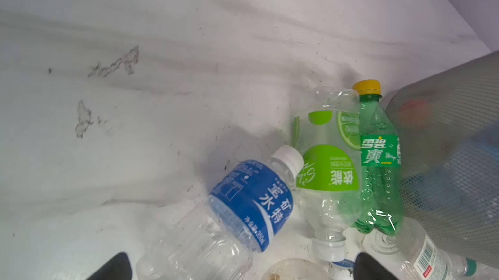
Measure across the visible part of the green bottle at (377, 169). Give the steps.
Physical span ≈ 15.4 cm
Endpoints: (377, 81), (378, 228)
Apparent span = √((378 - 377)² + (228 - 81)²) = 147 px
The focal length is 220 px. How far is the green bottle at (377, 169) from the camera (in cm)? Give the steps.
Distance from the camera = focal length × physical span / apparent span = 220 × 15.4 / 147 = 23.0 cm
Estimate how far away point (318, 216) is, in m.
0.215
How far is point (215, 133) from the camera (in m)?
0.222
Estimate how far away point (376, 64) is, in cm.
32.2
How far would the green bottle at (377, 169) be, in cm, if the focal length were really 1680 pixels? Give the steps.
Distance from the camera = focal length × physical span / apparent span = 1680 × 15.4 / 147 = 176.0 cm
